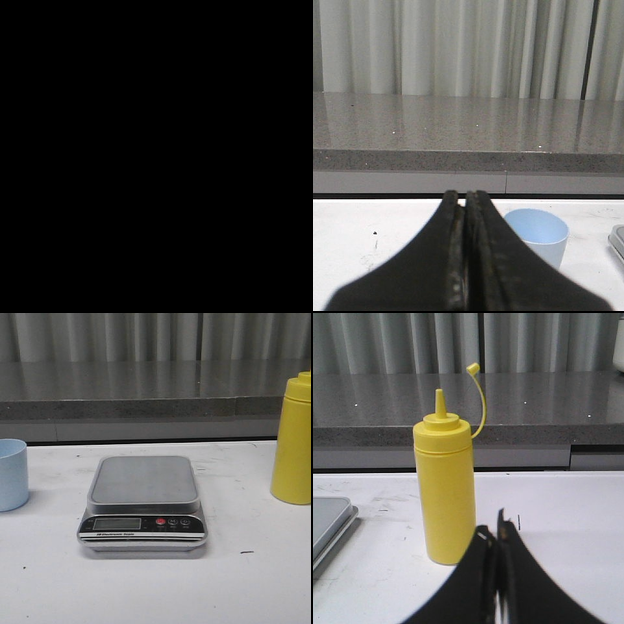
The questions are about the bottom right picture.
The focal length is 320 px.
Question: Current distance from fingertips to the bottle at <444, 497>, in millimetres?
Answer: About 229 mm.

